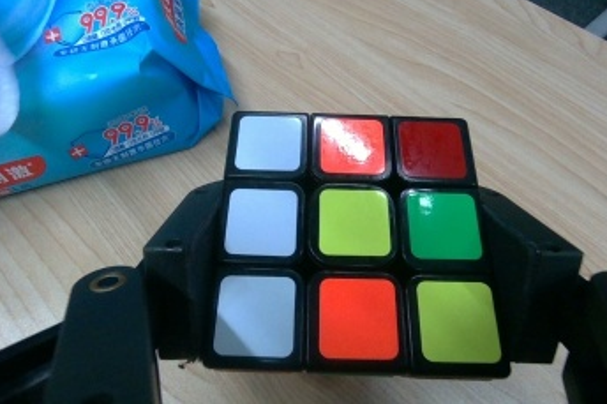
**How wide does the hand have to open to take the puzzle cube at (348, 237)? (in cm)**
4.8

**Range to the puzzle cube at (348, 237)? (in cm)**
6.7

